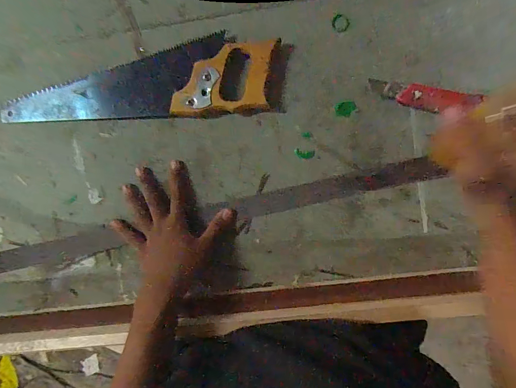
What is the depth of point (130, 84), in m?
0.435
